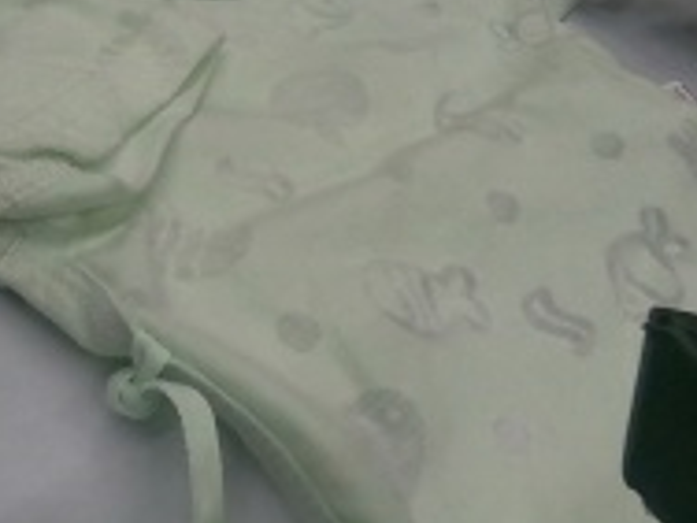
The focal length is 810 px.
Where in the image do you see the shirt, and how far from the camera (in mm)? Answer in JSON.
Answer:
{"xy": [365, 187], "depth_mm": 186}

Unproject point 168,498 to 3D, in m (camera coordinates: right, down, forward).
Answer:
(-0.030, 0.039, 0.129)

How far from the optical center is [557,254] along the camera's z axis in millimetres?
200

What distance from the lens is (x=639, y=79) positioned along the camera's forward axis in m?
0.244

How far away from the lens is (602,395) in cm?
17.9

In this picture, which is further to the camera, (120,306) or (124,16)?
(124,16)

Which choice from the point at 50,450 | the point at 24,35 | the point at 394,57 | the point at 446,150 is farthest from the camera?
the point at 394,57

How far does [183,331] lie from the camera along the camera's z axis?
0.459ft

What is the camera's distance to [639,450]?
0.096 m

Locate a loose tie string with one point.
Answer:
(198,480)

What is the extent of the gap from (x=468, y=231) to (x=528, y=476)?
5.9cm

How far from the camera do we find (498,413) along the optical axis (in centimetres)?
16.5

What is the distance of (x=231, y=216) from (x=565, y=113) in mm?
97

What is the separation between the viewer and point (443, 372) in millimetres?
166

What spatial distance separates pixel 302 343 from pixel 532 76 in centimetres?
12.2

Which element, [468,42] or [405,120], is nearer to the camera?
[405,120]

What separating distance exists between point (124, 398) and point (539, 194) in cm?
11.8

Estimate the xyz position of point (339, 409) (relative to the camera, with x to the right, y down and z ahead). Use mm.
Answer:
(-2, 27, 148)

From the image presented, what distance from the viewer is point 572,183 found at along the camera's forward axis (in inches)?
8.31
